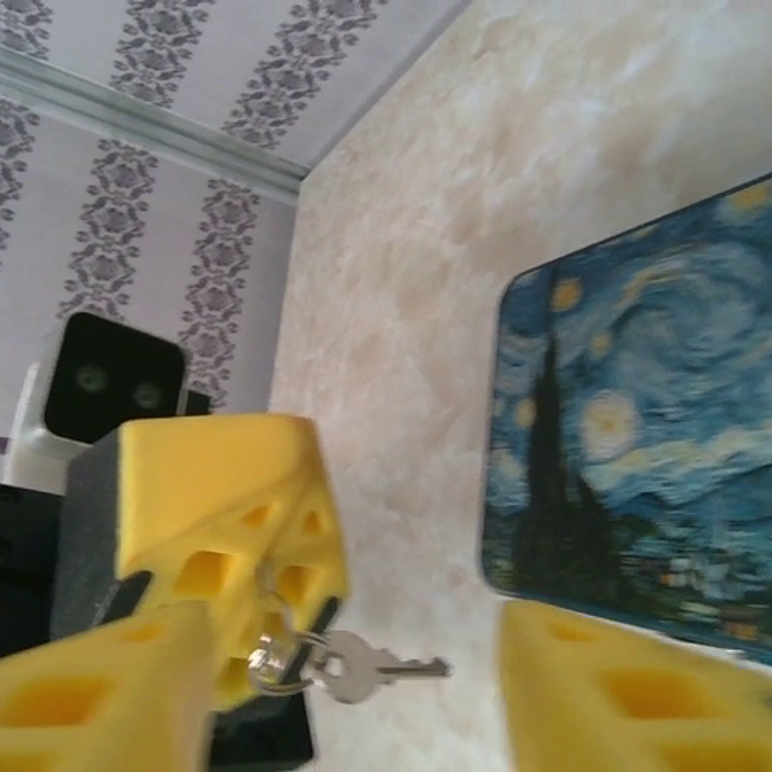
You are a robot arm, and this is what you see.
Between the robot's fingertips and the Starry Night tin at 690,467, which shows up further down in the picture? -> the robot's fingertips
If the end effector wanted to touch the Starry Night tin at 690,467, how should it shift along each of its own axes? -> right by 9.6 centimeters, then down by 2.4 centimeters, then forward by 8.2 centimeters
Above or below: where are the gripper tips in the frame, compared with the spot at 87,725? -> above
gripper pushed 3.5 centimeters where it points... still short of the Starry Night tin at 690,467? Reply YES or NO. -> YES
